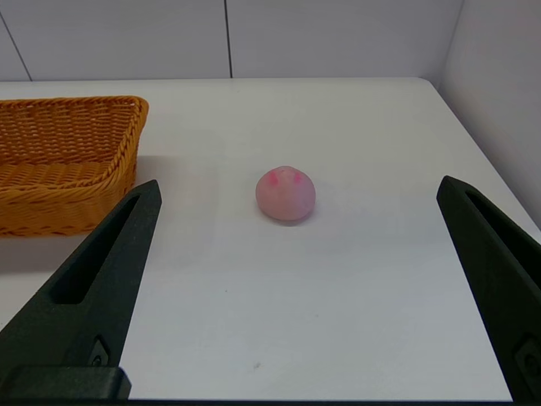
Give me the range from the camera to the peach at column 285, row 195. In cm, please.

39.4

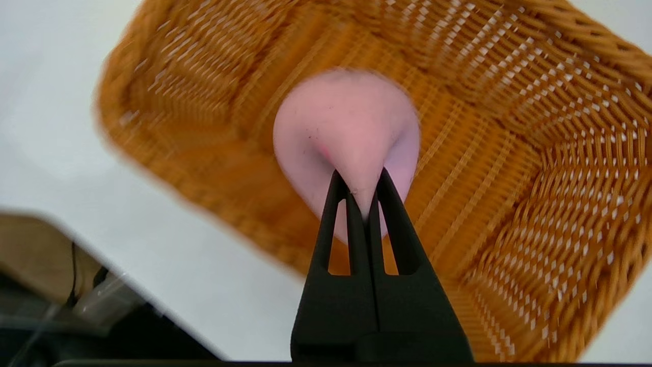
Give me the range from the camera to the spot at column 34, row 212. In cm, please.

33.5

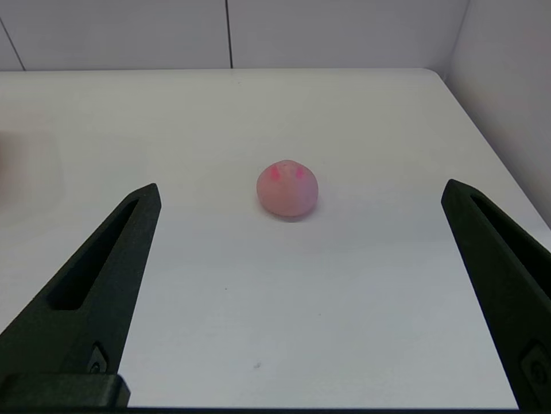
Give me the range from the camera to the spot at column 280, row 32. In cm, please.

66.3

